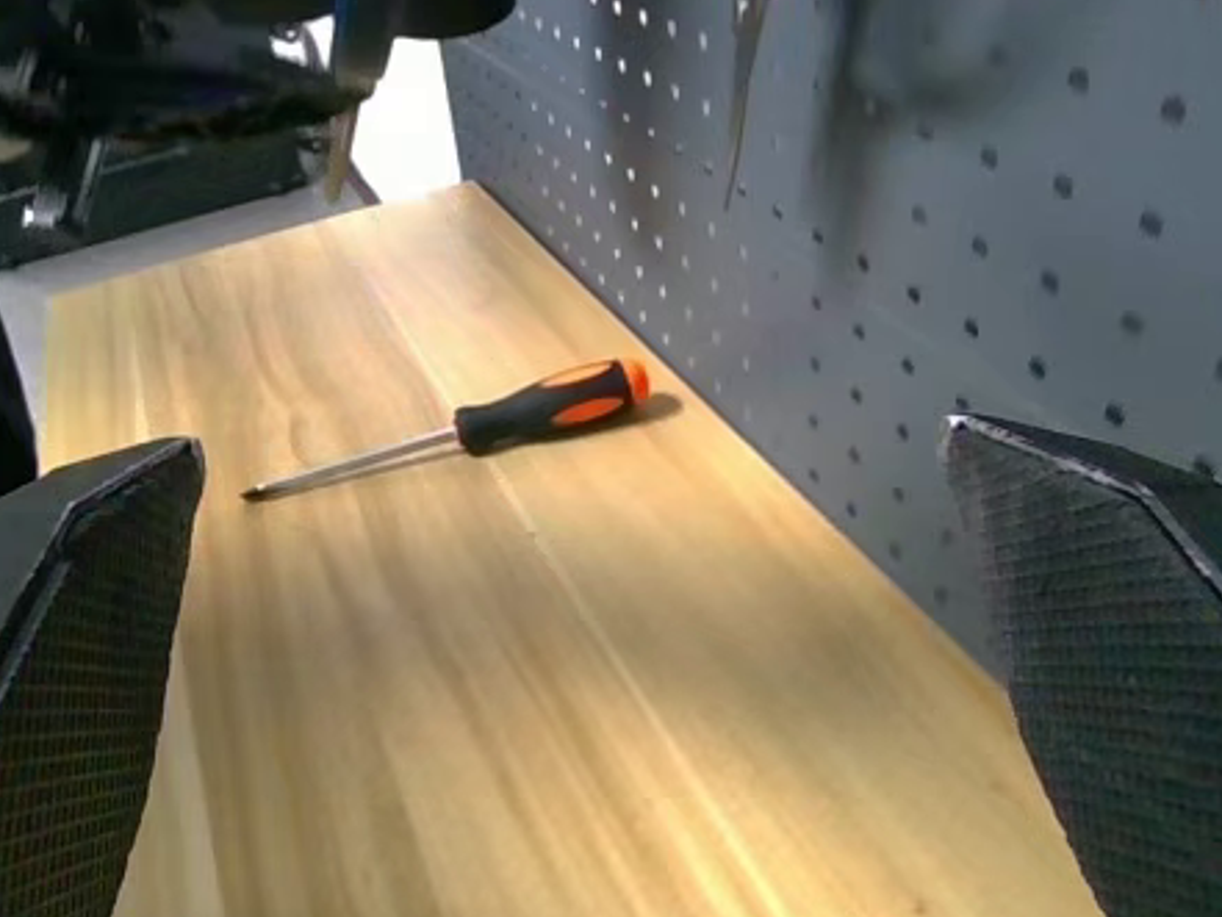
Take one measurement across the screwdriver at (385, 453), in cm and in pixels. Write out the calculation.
Real size ≈ 18.1 cm
Edges: (242, 495), (647, 379)
Apparent size = √((647 - 242)² + (495 - 379)²) = 421 px
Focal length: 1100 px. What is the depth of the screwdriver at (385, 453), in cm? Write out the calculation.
Distance from the camera = focal length · real size / apparent size = 1100 · 18.1 / 421 = 47.3 cm
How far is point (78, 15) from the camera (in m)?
0.289
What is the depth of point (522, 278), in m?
0.615
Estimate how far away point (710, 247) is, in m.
0.431
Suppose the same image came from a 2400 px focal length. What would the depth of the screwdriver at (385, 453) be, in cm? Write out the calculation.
Distance from the camera = focal length · real size / apparent size = 2400 · 18.1 / 421 = 103.2 cm
